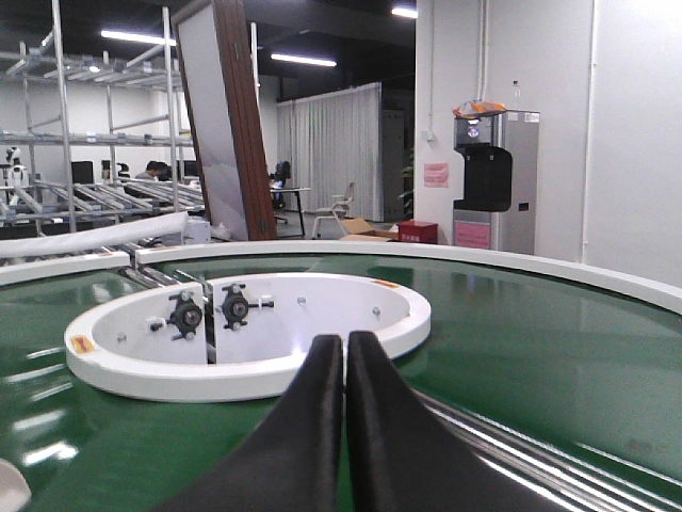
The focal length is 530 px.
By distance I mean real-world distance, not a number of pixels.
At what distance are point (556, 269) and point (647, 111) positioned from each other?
88.93 inches

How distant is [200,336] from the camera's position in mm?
1151

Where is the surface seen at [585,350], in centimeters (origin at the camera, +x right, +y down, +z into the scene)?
(39.1, 18.0, 85.4)

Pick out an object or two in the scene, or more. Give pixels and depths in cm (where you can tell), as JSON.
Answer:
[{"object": "tall wood-edged panel", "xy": [218, 117], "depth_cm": 217.3}, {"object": "pale curtain", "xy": [330, 148]}, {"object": "open cardboard box", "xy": [369, 225]}, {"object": "white chair", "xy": [344, 203]}, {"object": "red box", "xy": [418, 232]}]

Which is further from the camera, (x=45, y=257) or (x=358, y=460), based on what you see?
(x=45, y=257)

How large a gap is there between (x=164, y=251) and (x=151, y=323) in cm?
61.2

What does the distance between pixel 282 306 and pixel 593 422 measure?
74.5 centimetres

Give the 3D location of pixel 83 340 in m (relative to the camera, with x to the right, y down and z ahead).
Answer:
(-0.388, 0.154, 0.799)

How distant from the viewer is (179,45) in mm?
2279

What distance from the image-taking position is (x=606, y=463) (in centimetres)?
54.2

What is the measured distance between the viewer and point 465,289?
4.111 feet

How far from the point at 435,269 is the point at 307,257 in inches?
17.24

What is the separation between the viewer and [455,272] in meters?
1.443

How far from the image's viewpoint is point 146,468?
539 millimetres

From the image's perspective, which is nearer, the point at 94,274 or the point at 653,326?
the point at 653,326

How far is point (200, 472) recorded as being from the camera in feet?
1.747

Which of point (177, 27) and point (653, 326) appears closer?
point (653, 326)

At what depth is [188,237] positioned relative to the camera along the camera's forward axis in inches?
82.12
